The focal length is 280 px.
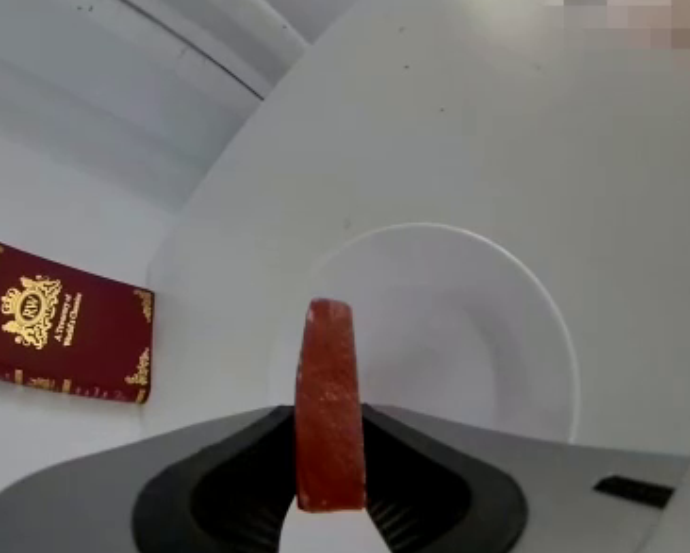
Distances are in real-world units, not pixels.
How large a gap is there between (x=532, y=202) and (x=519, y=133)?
1.59 inches

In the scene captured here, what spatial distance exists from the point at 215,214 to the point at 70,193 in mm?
397

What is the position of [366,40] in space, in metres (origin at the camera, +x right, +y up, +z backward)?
(0.027, 0.235, -0.232)

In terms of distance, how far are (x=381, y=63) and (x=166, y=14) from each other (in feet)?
1.94

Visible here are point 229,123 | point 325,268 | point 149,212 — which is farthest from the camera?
point 229,123

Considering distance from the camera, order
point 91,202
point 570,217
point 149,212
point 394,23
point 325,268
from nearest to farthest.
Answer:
1. point 570,217
2. point 325,268
3. point 394,23
4. point 91,202
5. point 149,212

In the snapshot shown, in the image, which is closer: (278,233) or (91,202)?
(278,233)

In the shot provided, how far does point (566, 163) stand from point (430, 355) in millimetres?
107

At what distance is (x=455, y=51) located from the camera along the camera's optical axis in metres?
0.16

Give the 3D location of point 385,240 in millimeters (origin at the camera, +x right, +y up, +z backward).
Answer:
(21, 18, -146)

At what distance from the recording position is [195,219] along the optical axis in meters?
0.38

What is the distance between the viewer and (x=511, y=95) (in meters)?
0.13

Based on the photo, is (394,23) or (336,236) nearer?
(336,236)

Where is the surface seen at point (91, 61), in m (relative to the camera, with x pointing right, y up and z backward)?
(-0.705, 0.608, -0.489)

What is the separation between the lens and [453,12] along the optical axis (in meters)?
0.17

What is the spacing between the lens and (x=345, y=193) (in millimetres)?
190

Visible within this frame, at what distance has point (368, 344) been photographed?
0.485 feet

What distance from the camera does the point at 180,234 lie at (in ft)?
1.33

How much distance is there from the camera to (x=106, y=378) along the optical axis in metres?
0.28

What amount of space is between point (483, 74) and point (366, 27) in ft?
0.60

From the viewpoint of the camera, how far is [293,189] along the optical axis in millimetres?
233

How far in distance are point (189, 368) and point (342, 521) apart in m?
0.21

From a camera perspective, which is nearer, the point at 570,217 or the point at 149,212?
the point at 570,217
